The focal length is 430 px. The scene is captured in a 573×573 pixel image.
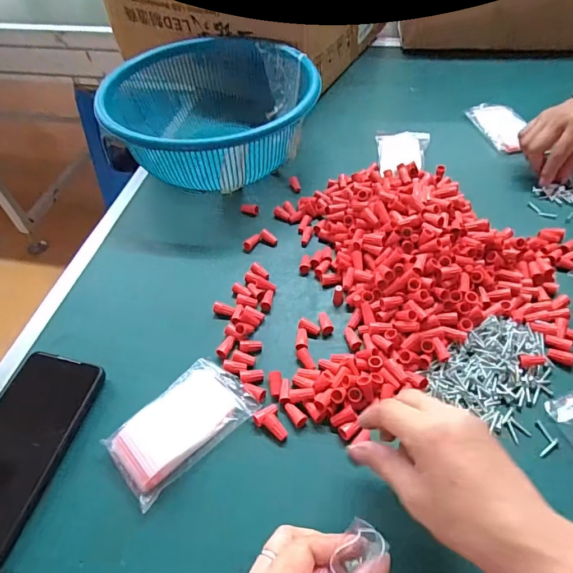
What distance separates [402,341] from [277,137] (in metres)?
0.312

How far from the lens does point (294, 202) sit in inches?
22.17

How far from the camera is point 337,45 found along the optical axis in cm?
72.8

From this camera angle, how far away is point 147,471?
1.115 feet

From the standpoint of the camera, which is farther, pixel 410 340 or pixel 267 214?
pixel 267 214

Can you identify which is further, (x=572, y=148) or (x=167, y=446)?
(x=572, y=148)

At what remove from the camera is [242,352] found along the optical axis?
0.412 metres

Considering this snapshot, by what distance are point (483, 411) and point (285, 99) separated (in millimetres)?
512

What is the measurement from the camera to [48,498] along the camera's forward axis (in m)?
0.341

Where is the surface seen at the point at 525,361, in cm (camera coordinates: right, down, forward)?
(21.4, 6.7, 38.5)

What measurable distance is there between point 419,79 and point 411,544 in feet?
2.454

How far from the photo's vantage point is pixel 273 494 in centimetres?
33.8

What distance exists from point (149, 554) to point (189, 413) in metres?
0.104

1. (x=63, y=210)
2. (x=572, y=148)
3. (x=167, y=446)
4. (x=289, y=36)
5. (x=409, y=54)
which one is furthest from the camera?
(x=63, y=210)

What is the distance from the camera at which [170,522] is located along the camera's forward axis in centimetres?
32.6

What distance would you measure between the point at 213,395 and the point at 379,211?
266 mm

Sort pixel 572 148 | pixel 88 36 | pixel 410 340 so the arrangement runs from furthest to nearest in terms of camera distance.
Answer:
pixel 88 36 > pixel 572 148 > pixel 410 340

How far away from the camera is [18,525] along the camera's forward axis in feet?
1.078

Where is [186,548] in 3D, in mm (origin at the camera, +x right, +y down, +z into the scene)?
(-73, 192, 316)

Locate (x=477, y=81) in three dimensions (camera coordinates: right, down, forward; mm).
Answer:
(344, -368, 773)

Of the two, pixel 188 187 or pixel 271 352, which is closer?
pixel 271 352

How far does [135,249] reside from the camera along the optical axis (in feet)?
1.709

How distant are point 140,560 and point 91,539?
4.3cm
